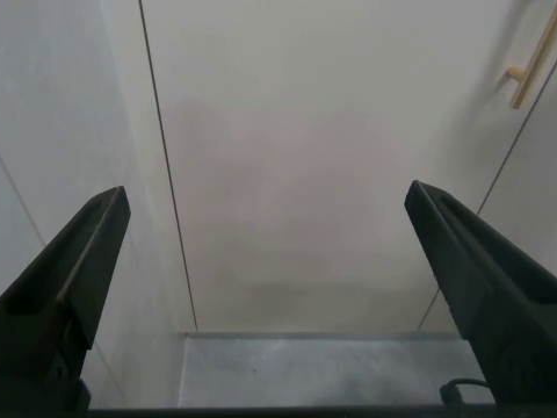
Question: how far is the surface at (185, 216) from the surface at (186, 33) in real life
Answer: 22.6 centimeters

Question: how far is the surface at (319, 355) from the surface at (362, 246) in real life
Answer: 32.2 centimeters

Question: how far is the surface at (514, 187) from the surface at (434, 163) in real life
Answer: 12.0 centimeters

Question: Give me the depth of the surface at (339, 50).
Answer: 35.8 centimeters

Question: Judge whether the surface at (186, 33) lies more than 20 centimeters away from the camera. Reply YES or NO.
Answer: YES

Question: At what distance from the camera does the surface at (362, 246) appear?
Answer: 54.6 centimeters

Question: Quick one: depth of the surface at (514, 187)?
Answer: 49.4 centimeters

